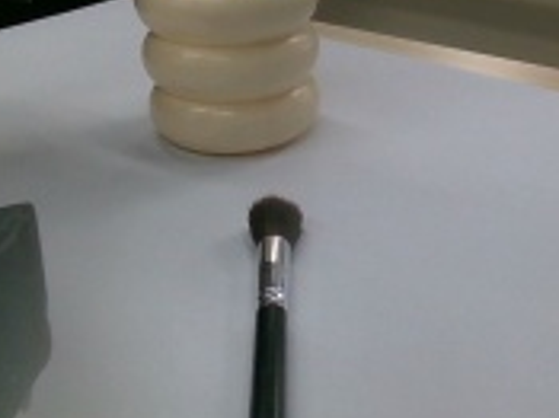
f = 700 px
Along the viewing direction, how far away is the spot at pixel <183, 59>? In centimetres, please. It's 37.2 cm away.
Work out how far the black-handled powder brush seen at <269, 339> is from the camera's viewpoint. In centimetres, please. I'd say 24.7 cm.
How far does the spot at pixel <107, 43> lie from the point of view of this shot? In centimetres, please. 60.0 cm.
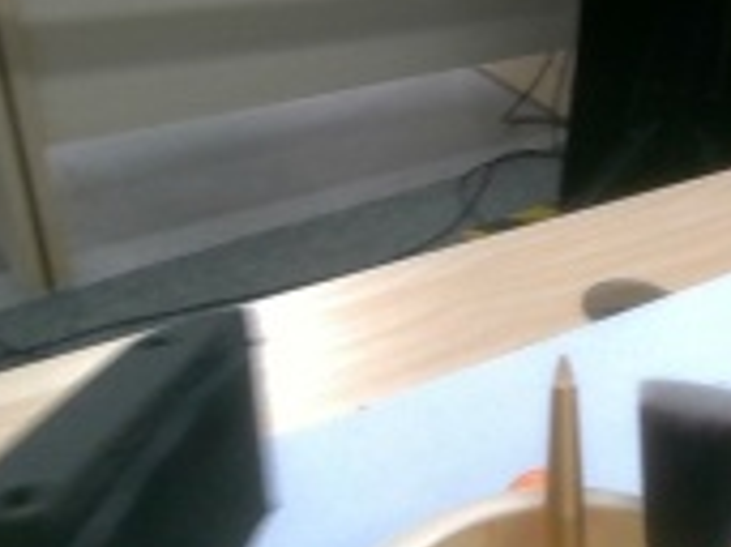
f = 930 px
Along the viewing direction, how far away is the spot at pixel <442, 297>? In centimetres, please. It's 42.3 cm away.
Work out how far the spot at pixel <267, 87> is from the camera's viewpoint. In centimetres, please. I'd say 152.9 cm.
How far does the spot at pixel <91, 438> lie from the point of view of this shot? In centimetres, please. 8.1 cm.
